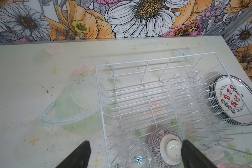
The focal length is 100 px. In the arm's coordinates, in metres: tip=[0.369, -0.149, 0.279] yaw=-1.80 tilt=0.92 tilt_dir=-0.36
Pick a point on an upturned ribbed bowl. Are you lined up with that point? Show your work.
Upturned ribbed bowl: pixel (165, 152)
Going straight down, the gripper lands at: (121, 142)
Offset right in the picture ≈ 0.111 m
Offset up in the picture ≈ -0.021 m
Picture right, in the arm's axes = (cos(yaw), sin(yaw)) = (cos(-1.80), sin(-1.80)) = (-0.227, -0.974)
Picture up, in the arm's axes = (-sin(yaw), cos(yaw)) = (0.974, -0.227)
Move = offset right * picture right + offset up * picture up = 0.111 * (-0.227, -0.974) + (-0.021) * (0.974, -0.227) = (-0.046, -0.103) m
Goal = tip + move = (0.369, -0.149) + (-0.046, -0.103) = (0.323, -0.252) m
Length of the move = sqrt((-0.046)^2 + (-0.103)^2) = 0.113 m
Lined up (within 0.02 m)? 0.113 >= 0.02, so no
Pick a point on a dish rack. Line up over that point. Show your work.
Dish rack: pixel (152, 94)
Going straight down, the gripper lands at: (121, 142)
Offset right in the picture ≈ 0.112 m
Offset up in the picture ≈ 0.159 m
Picture right, in the arm's axes = (cos(yaw), sin(yaw)) = (cos(-1.80), sin(-1.80)) = (-0.227, -0.974)
Picture up, in the arm's axes = (-sin(yaw), cos(yaw)) = (0.974, -0.227)
Move = offset right * picture right + offset up * picture up = 0.112 * (-0.227, -0.974) + 0.159 * (0.974, -0.227) = (0.129, -0.145) m
Goal = tip + move = (0.369, -0.149) + (0.129, -0.145) = (0.498, -0.294) m
Length of the move = sqrt(0.129^2 + (-0.145)^2) = 0.194 m
Lined up already (within 0.02 m)? 0.194 >= 0.02, so no
